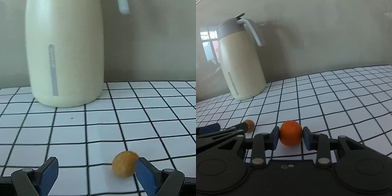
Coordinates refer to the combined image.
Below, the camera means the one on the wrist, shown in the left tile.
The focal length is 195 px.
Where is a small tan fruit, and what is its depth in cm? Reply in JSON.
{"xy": [124, 164], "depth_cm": 17.5}
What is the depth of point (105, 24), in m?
0.375
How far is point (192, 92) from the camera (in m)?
0.363
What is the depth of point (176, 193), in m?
0.074
